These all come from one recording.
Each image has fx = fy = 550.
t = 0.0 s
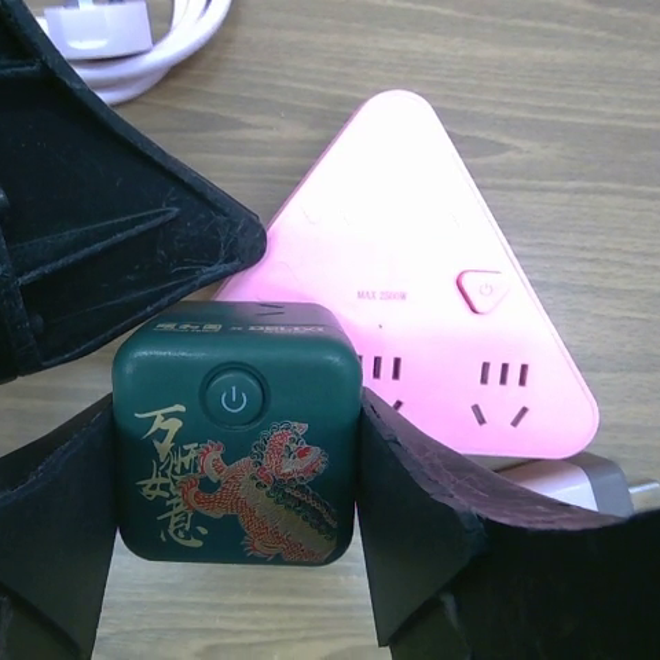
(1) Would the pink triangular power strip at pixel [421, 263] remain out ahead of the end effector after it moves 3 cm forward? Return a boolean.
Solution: True
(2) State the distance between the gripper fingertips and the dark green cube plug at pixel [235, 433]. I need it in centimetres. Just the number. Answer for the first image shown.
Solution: 3.0
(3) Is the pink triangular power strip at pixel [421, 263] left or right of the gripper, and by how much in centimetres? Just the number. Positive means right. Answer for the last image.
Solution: 5.5
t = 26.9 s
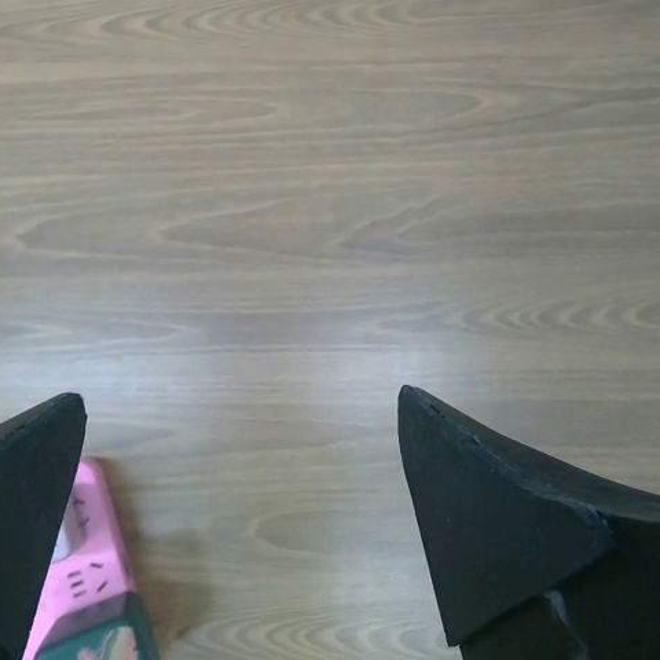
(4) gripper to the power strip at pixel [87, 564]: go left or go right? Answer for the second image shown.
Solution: left
